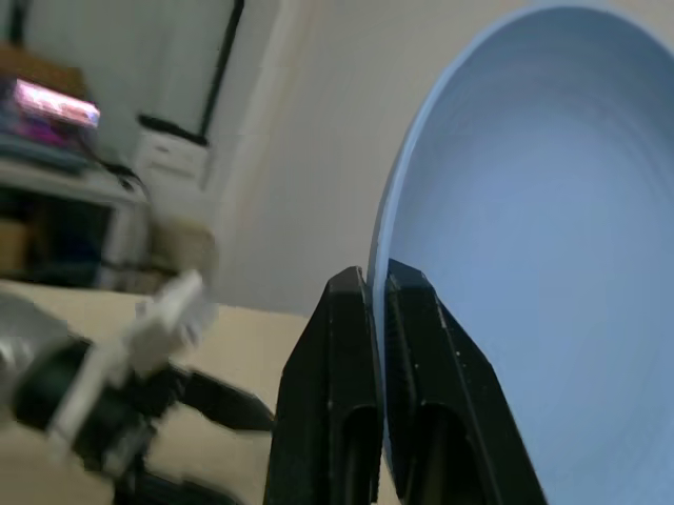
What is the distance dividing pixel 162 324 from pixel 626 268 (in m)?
0.21

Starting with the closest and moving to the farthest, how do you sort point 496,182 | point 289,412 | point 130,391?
1. point 289,412
2. point 496,182
3. point 130,391

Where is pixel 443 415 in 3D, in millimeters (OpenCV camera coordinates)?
(16, 24, 60)

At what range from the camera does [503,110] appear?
0.12 metres

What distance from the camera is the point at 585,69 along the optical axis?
13.4 centimetres

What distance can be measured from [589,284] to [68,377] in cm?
25.2

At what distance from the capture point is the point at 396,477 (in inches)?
2.77

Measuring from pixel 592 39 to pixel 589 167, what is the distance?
4.2 centimetres

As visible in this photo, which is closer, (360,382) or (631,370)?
(360,382)

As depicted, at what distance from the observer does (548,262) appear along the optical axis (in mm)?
137

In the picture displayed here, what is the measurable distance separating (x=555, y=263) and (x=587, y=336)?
0.03 meters

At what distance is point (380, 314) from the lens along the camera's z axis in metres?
0.08

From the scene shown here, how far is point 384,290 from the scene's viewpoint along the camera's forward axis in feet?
0.26

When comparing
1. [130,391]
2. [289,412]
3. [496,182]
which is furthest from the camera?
[130,391]

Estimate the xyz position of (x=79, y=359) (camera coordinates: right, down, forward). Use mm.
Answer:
(-141, 60, 230)

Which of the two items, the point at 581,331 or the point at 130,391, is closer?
the point at 581,331

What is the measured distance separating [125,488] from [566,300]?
245 millimetres

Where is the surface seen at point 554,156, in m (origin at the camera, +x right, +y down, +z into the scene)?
(0.074, -0.032, 0.138)

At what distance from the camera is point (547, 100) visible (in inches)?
5.21

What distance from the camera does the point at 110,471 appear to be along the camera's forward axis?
225mm

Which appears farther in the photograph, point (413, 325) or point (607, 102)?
point (607, 102)

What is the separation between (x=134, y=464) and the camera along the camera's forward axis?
23.2cm
